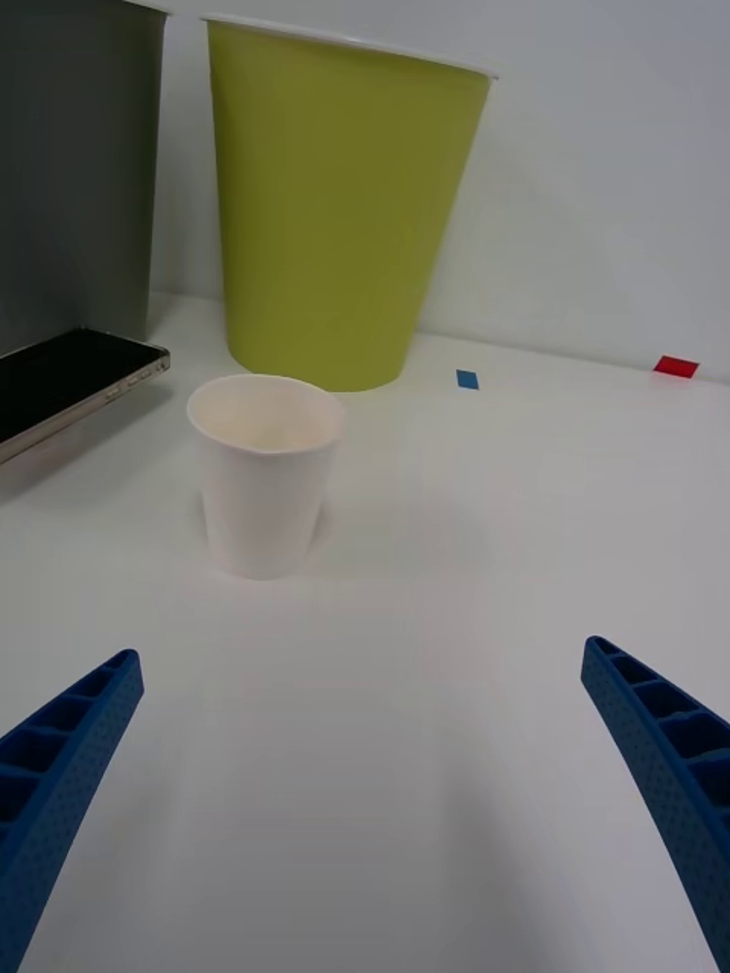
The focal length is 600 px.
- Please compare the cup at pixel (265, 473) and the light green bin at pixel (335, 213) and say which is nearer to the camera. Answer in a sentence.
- Comparing how far the cup at pixel (265, 473) and the light green bin at pixel (335, 213) are from the camera, the nearer is the cup.
